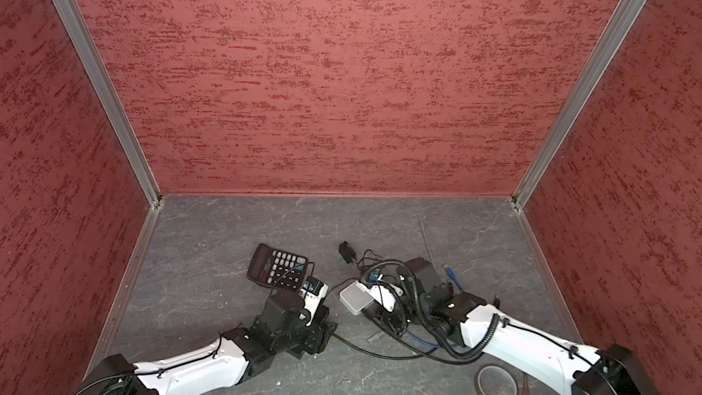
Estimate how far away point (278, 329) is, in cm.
67.8
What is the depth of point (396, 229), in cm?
115.9
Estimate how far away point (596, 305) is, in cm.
94.3
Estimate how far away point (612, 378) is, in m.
0.48
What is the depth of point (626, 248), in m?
0.86
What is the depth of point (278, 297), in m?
0.68
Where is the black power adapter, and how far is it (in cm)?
(345, 250), 106.2 cm
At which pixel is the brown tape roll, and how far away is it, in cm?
(497, 386), 86.2 cm
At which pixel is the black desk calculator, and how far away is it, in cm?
(270, 266), 103.7 cm
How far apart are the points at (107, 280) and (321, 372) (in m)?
0.61
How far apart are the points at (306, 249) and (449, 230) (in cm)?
43.6
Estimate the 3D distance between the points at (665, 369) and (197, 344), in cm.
99.2
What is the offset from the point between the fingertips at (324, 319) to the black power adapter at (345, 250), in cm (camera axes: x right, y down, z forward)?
6.0, -14.7, 19.3
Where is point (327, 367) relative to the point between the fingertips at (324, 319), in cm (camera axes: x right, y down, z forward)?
0.6, 11.7, 2.2
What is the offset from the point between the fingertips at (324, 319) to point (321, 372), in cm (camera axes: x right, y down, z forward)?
-0.7, 12.4, 1.0
